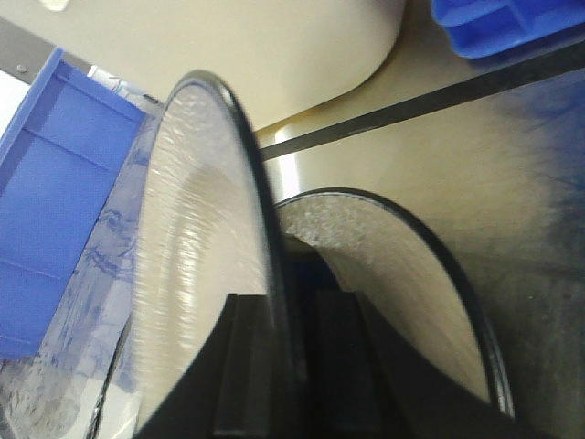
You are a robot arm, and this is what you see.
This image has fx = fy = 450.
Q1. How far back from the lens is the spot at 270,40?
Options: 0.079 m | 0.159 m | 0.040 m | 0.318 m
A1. 0.318 m

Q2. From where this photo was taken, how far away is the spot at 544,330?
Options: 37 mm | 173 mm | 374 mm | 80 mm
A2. 173 mm

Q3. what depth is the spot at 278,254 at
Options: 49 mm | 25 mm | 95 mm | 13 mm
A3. 95 mm

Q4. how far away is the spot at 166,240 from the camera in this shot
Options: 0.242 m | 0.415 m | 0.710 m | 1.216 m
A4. 0.242 m

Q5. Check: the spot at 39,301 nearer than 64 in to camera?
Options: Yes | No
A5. Yes

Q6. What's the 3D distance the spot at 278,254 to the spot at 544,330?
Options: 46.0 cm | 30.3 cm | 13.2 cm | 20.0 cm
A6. 13.2 cm

